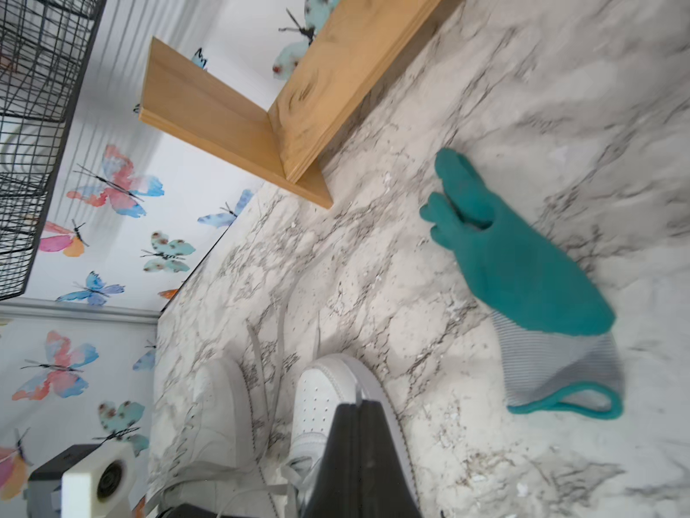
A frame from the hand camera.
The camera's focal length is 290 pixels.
- farthest of the teal glove @ (518, 274) and the point at (146, 186): The point at (146, 186).
- the point at (619, 150) camera range: 7.7 inches.
- the point at (479, 440) distance from viewpoint: 8.6 inches.
- far object the point at (305, 362) vs the point at (390, 266): The point at (305, 362).
- estimated depth of the point at (175, 324): 28.1 inches.
- the point at (46, 297) depth from viewpoint: 27.5 inches.
